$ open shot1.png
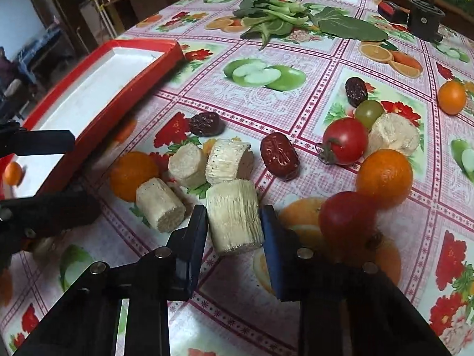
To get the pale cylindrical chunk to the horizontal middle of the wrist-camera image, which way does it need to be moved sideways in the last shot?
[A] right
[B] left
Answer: [A] right
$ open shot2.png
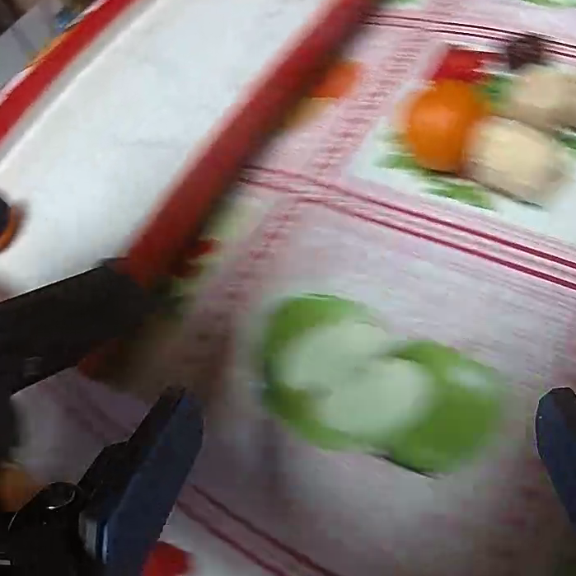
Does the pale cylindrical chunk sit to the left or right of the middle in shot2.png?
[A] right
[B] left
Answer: [A] right
